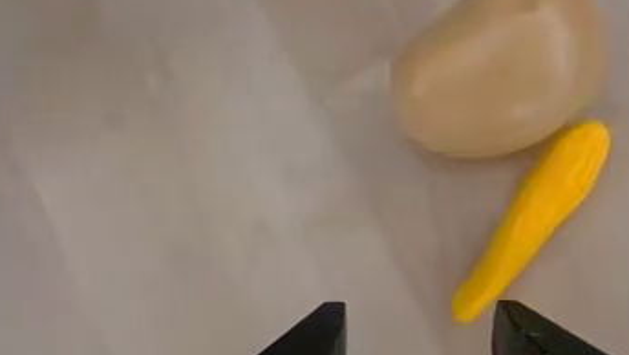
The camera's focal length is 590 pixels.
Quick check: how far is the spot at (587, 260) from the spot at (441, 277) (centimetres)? Roughly 4.2 centimetres in a straight line.
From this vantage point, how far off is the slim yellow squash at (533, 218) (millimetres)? About 156 millimetres from the camera.
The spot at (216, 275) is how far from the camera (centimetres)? Maybe 18.6 centimetres.
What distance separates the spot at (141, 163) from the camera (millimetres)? 198 millimetres.
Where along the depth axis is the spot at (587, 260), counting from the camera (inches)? The depth is 6.4 inches.
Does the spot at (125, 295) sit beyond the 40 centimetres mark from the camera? No
